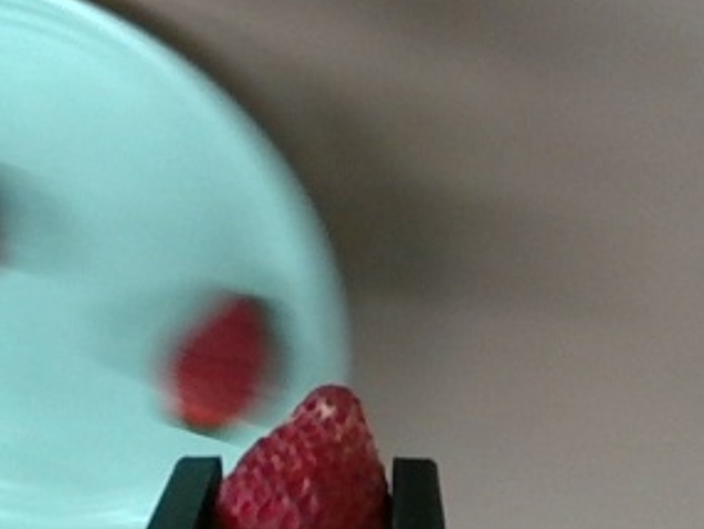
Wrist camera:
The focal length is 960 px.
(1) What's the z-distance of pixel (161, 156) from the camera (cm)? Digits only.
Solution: 25.6
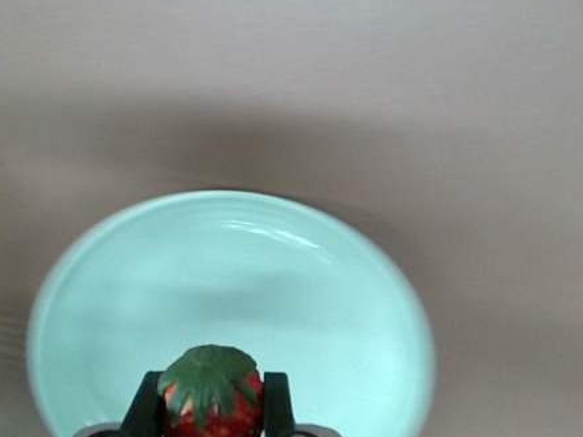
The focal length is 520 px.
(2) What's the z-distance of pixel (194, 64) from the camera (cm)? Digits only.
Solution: 23.2
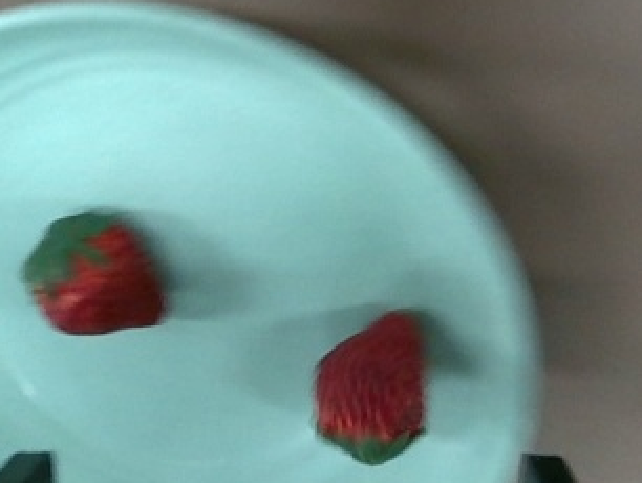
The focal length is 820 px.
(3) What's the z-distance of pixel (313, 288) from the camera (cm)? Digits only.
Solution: 22.2
